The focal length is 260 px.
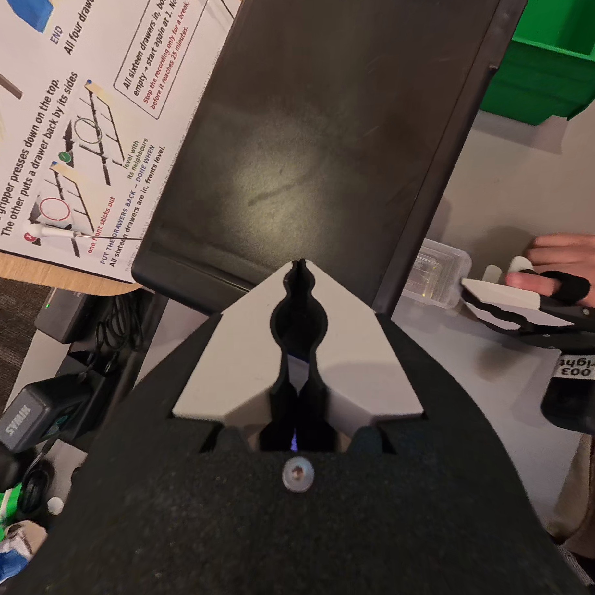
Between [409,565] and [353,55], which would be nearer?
[409,565]

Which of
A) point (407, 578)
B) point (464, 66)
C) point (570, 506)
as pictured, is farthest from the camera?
point (570, 506)

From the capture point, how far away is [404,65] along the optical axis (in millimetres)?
148

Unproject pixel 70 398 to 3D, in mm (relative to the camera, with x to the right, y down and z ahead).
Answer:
(-286, 126, 340)

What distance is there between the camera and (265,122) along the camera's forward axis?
0.516ft

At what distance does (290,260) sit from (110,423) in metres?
0.112

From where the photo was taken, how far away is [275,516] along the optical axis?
1.78 inches

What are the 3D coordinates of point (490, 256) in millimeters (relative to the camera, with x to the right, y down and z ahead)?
(257, -56, 341)

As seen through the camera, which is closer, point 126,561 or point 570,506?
point 126,561

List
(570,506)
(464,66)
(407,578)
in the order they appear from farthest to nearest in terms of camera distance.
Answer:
1. (570,506)
2. (464,66)
3. (407,578)

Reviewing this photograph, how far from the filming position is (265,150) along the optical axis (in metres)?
0.157

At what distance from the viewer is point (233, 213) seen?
0.159 meters

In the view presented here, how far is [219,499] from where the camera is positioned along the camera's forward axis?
1.86 inches

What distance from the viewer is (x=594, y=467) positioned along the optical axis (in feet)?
1.228

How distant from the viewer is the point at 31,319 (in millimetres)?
1137

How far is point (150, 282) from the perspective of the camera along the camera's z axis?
16.7 centimetres

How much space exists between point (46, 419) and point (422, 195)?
0.455 m

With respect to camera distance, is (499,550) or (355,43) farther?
(355,43)

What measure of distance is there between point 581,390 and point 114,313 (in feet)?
1.851

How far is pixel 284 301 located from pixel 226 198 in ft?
0.303

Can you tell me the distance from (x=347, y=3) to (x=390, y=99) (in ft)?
0.216

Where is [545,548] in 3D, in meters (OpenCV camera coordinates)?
(0.042, 0.042, 0.044)

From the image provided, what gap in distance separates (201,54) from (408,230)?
0.817ft
